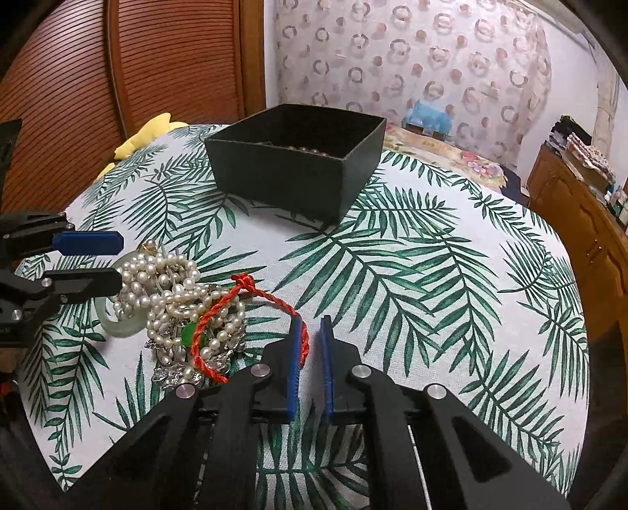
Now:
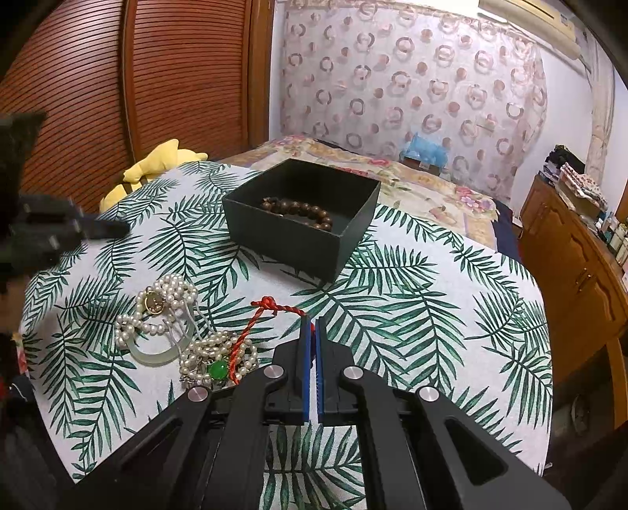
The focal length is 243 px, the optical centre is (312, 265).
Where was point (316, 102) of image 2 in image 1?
[313, 72]
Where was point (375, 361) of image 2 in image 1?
[396, 318]
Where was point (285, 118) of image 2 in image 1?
[282, 90]
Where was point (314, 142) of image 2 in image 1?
hidden
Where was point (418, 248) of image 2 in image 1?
[434, 192]
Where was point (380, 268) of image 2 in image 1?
[392, 210]
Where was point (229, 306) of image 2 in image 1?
[211, 258]
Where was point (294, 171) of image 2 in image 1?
[289, 115]
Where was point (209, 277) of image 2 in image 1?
[191, 229]
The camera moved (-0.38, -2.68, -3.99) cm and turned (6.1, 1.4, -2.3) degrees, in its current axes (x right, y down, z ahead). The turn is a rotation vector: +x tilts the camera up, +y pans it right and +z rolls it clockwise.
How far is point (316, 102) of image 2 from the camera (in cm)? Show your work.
Match in image 1: (313, 72)
Lens distortion: too large to triangulate
Depth ≈ 182.0 cm
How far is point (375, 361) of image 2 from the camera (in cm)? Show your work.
Match in image 1: (396, 318)
Lens distortion: too large to triangulate
Depth ≈ 17.2 cm
